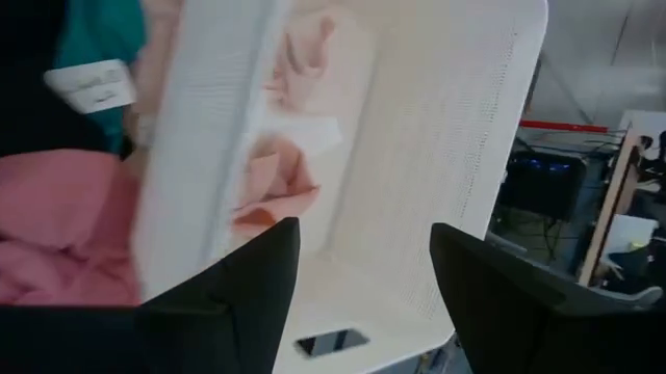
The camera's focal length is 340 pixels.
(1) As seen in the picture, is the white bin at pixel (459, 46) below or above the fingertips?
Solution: above
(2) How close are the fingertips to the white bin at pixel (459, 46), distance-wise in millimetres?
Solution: 381 mm
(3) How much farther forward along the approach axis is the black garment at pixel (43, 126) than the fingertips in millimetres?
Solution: 136 mm
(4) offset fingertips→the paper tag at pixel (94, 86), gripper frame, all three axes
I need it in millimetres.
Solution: left 195 mm, up 39 mm and forward 174 mm
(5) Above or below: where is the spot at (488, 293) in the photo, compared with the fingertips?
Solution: below
